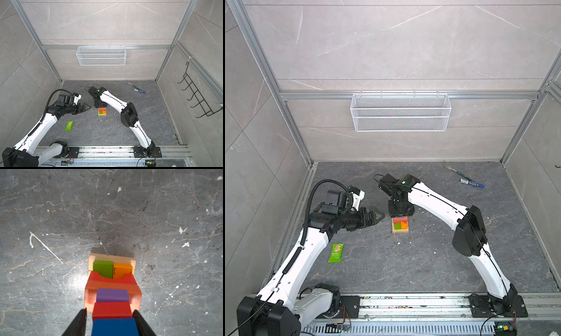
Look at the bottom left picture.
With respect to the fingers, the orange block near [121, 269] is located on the right.
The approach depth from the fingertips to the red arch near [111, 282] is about 3.0 centimeters.
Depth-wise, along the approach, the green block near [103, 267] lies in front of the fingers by 6.0 centimeters.
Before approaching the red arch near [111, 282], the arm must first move 0.4 centimeters right and 1.1 centimeters up.
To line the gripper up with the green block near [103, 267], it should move 0.7 centimeters left and 1.1 centimeters up.
